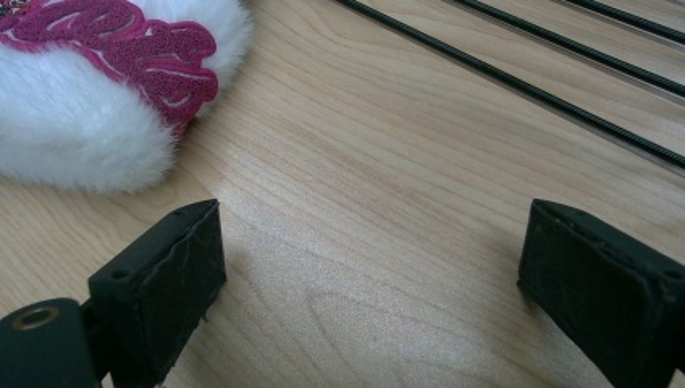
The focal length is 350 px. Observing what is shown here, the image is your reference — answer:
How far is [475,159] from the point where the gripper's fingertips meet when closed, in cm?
4.2

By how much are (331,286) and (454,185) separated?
0.168ft

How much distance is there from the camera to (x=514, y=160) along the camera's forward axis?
0.12 m

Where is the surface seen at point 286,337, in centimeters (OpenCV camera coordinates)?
(-1.4, 3.8, 9.3)

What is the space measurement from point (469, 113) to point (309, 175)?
0.06 metres

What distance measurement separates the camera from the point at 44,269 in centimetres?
10.1

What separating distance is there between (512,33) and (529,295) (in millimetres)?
112

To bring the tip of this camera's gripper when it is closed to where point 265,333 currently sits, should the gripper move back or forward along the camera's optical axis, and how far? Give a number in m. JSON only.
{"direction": "back", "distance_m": 0.019}

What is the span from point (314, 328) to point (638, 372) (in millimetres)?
67

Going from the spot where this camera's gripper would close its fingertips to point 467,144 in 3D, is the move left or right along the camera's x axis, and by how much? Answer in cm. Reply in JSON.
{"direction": "right", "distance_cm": 3.5}

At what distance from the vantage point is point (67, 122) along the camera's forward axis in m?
0.10

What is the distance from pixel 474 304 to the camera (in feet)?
0.32

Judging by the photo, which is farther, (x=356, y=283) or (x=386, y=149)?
(x=386, y=149)

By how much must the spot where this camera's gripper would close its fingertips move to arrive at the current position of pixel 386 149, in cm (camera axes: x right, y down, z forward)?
(0.7, -2.4, 0.8)

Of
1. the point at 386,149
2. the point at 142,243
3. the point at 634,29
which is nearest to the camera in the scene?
the point at 142,243

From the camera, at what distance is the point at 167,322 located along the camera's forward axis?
0.210 feet

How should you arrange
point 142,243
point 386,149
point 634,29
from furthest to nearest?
point 634,29
point 386,149
point 142,243

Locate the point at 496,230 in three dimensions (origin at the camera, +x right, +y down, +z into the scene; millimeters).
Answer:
(47, 11, 106)

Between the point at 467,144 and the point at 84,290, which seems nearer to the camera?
the point at 84,290

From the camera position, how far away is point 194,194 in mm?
112

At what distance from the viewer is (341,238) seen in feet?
0.34

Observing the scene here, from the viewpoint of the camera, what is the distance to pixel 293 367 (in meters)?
0.09

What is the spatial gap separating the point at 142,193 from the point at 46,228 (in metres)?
0.03

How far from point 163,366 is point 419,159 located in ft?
0.30

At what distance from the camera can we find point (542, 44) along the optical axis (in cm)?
14.4

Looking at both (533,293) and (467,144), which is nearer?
(533,293)

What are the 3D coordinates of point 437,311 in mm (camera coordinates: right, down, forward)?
(26, 32, 95)
